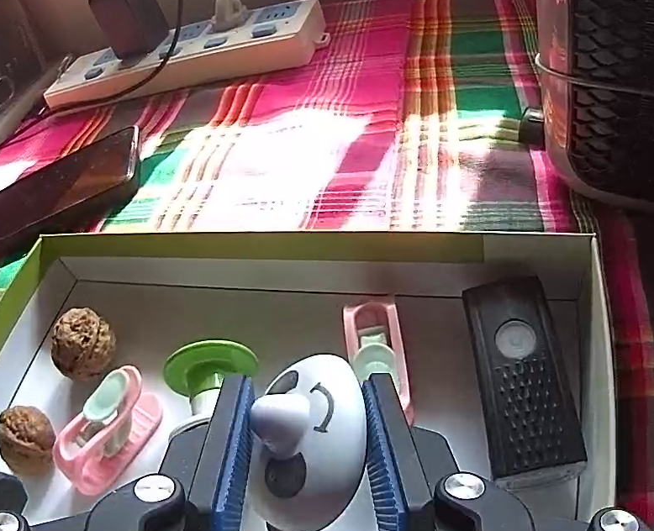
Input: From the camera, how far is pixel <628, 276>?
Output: 0.176 m
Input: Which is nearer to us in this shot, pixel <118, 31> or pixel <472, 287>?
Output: pixel <472, 287>
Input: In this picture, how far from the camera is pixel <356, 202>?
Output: 0.239 m
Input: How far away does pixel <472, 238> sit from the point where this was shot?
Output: 0.162 m
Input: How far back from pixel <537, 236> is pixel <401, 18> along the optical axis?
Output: 0.214 m
